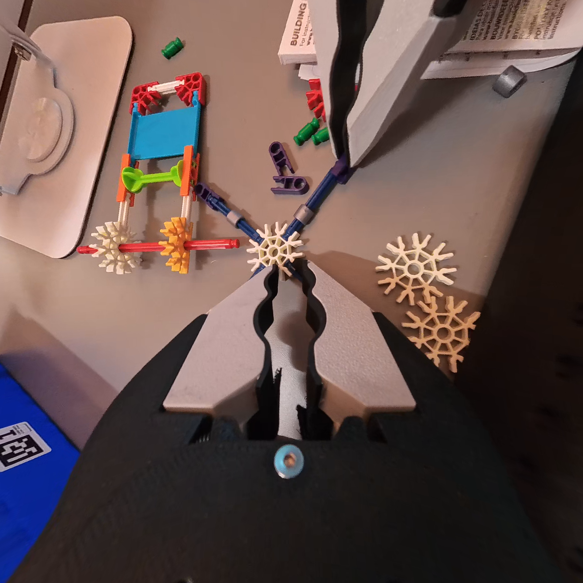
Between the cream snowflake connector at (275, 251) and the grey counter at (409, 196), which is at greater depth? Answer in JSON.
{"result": "cream snowflake connector"}
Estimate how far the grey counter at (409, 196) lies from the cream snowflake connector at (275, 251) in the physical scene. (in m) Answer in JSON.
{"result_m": 0.085}
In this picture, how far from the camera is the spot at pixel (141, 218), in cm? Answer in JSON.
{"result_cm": 20.2}
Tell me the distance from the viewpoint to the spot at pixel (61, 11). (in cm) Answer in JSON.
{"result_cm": 25.5}
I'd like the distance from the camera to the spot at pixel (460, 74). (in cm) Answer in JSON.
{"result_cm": 13.2}
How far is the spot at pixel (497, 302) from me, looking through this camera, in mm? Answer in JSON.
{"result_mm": 112}
